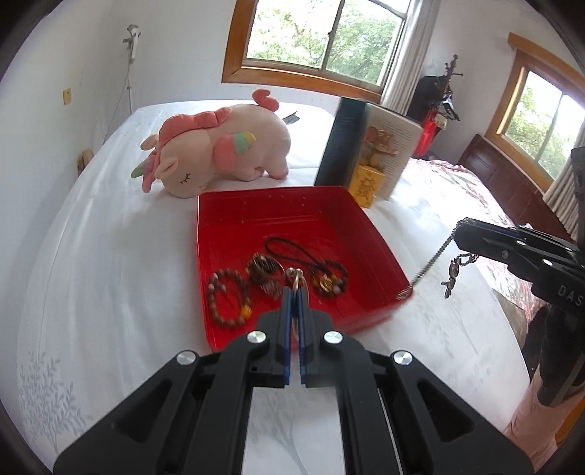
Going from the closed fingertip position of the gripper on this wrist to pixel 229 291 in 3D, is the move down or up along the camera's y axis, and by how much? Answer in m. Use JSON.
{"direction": "down", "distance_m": 0.032}

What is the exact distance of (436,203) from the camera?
1332 millimetres

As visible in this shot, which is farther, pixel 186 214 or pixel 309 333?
pixel 186 214

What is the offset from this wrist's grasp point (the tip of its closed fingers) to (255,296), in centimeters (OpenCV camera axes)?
(-4.9, 3.9, 15.2)

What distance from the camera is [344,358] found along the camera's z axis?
0.220ft

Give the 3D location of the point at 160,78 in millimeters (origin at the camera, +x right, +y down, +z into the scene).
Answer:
(-934, -1130, 1057)

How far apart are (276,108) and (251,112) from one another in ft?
0.23

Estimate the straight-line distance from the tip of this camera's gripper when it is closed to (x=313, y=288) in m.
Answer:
0.18

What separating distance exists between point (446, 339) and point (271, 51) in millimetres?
1983

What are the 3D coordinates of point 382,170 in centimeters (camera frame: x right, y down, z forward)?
(18.6, -14.4, 42.8)

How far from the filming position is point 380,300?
31.2 centimetres

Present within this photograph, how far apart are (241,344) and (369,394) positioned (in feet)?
0.15

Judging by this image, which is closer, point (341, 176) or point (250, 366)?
point (250, 366)

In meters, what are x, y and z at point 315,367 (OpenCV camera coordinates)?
(0.008, 0.043, 0.068)

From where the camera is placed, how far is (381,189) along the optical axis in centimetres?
51.1

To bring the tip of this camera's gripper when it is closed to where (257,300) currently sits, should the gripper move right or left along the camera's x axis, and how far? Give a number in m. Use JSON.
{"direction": "left", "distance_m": 0.047}

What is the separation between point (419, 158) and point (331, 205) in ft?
7.14

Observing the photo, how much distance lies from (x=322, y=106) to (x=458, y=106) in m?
1.62

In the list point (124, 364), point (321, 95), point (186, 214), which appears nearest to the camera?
point (124, 364)

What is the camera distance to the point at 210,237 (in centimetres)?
33.5

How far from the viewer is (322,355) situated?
73 millimetres

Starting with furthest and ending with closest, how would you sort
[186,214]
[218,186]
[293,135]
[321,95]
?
[321,95]
[293,135]
[218,186]
[186,214]

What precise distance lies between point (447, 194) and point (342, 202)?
5.308 feet

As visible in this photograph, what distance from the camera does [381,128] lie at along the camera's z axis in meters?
0.41

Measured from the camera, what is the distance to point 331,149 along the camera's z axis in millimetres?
368

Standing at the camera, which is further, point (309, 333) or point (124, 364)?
point (124, 364)

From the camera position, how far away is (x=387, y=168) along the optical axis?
42.7cm
